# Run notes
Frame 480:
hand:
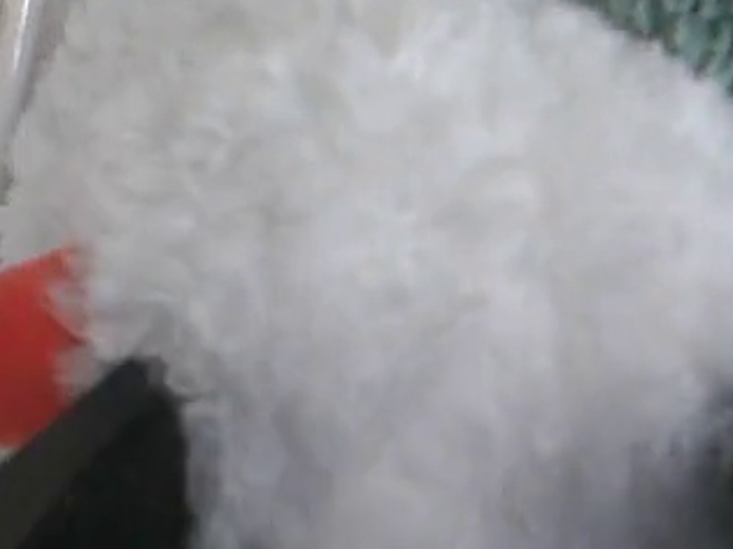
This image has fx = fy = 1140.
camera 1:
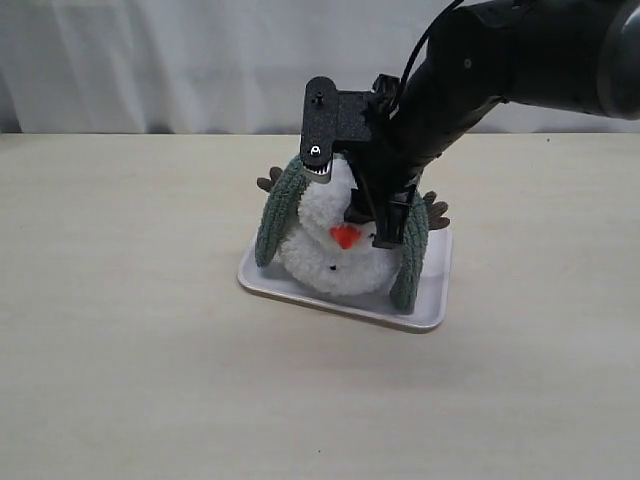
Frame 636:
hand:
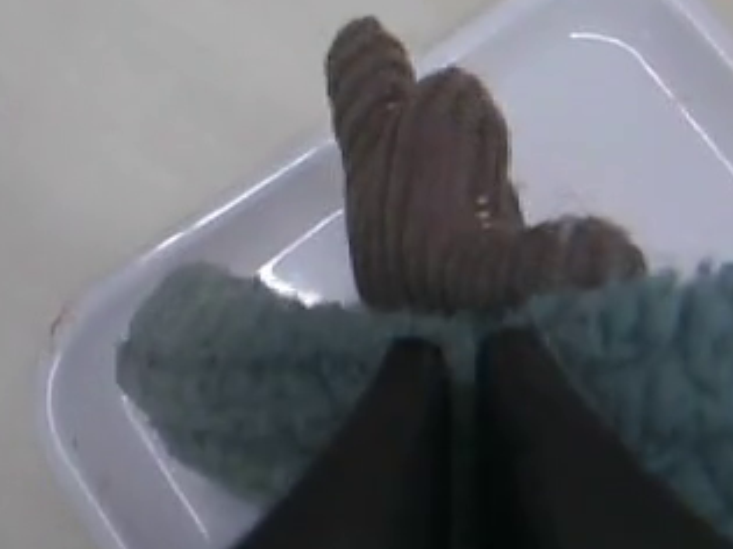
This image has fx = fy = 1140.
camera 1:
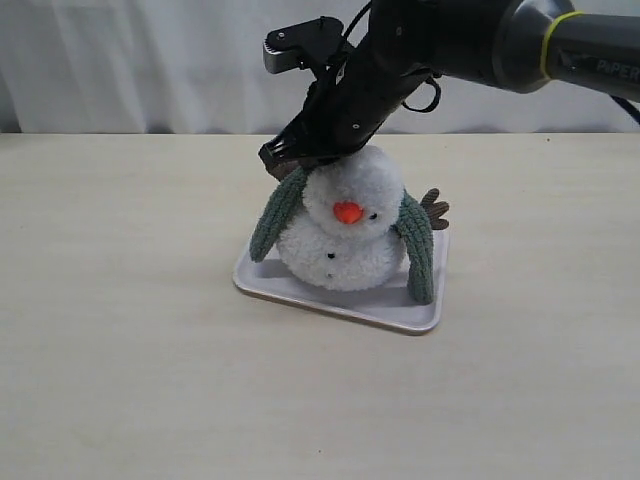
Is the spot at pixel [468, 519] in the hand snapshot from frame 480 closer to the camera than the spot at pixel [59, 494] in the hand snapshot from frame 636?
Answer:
yep
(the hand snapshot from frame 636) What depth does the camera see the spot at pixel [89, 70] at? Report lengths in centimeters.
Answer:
about 30.0 cm
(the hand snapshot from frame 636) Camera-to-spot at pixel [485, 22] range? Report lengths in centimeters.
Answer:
about 29.5 cm
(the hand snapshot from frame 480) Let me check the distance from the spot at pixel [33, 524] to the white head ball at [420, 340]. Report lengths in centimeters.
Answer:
about 3.8 cm
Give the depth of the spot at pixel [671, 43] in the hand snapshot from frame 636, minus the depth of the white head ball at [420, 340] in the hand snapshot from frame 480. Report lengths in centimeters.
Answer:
18.4 cm
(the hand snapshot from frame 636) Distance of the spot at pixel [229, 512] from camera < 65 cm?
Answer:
yep
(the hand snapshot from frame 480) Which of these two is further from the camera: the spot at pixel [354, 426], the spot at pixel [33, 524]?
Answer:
the spot at pixel [354, 426]
